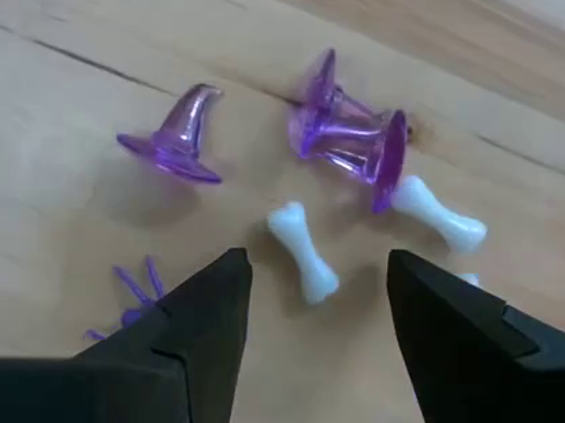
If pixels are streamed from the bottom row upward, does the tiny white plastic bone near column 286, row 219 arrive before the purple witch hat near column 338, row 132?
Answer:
yes
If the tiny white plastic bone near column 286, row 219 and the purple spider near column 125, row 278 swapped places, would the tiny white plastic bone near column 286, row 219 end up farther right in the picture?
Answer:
no
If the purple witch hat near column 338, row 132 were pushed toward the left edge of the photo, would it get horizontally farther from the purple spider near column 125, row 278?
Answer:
no
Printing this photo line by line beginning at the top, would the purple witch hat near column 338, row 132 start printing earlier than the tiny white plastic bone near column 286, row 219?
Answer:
yes
